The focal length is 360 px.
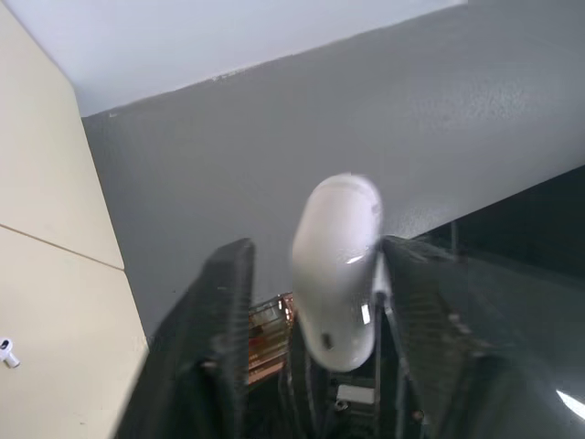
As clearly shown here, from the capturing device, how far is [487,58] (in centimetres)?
89.2

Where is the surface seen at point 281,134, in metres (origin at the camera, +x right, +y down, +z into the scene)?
(-0.026, -0.190, 0.819)

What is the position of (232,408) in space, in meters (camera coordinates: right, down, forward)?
(-0.011, 0.033, 0.064)

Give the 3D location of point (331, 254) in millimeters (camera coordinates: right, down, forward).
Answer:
(9, 9, 88)

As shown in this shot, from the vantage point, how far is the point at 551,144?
87.7 cm

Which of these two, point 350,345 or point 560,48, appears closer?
point 350,345

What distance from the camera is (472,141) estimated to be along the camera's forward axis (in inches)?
33.69

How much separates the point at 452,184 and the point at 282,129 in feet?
1.351

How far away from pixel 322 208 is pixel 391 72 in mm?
874

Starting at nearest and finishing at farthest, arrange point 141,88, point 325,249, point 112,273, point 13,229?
point 325,249 → point 13,229 → point 112,273 → point 141,88

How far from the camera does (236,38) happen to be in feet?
2.497

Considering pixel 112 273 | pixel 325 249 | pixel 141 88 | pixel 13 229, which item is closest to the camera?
pixel 325 249

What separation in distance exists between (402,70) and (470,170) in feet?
0.943

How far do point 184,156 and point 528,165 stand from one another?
810mm

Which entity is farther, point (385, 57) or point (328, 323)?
point (385, 57)

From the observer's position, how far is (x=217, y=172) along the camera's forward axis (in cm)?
79.5

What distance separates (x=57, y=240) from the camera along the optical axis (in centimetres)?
40.7

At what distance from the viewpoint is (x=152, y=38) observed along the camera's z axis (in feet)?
2.225

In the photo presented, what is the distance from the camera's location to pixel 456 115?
86.1 centimetres

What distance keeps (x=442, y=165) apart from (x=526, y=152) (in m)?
0.220

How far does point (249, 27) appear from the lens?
74.7cm

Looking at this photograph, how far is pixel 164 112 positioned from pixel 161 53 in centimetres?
13.6

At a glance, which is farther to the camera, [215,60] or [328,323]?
[215,60]
